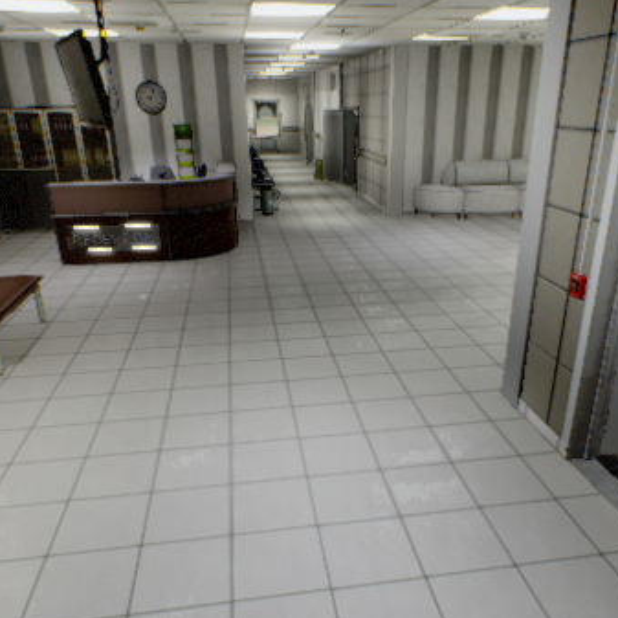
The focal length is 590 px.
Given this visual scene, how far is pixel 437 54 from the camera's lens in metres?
12.2

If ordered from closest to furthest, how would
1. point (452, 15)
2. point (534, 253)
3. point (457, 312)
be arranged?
point (534, 253) < point (457, 312) < point (452, 15)

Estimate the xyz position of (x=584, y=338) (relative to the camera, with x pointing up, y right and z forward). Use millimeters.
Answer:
(-198, 1756, 3652)

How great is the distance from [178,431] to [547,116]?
3436 millimetres

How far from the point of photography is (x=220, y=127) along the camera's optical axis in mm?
12145

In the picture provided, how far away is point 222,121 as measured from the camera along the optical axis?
12.1 metres

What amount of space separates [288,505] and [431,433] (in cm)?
132

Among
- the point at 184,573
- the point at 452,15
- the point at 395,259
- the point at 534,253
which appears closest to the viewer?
the point at 184,573

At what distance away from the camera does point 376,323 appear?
6578mm

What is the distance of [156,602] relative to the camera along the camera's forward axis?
283 cm

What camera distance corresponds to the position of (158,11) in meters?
7.64

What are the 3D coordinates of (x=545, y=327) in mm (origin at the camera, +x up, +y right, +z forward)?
(-146, 1713, 4160)

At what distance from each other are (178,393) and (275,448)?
1.27m

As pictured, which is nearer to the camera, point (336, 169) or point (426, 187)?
point (426, 187)

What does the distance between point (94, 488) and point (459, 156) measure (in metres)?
11.1

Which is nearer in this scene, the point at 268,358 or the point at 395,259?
the point at 268,358

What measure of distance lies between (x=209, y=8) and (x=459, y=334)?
4.82m

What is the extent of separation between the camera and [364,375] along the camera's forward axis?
530 cm

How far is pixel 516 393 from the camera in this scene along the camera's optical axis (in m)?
4.58

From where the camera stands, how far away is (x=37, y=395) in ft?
16.7

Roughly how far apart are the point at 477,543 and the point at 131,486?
2.20 metres

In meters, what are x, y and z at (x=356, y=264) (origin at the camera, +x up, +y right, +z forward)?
(0.63, 0.75, 9.06)

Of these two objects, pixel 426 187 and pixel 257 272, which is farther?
pixel 426 187
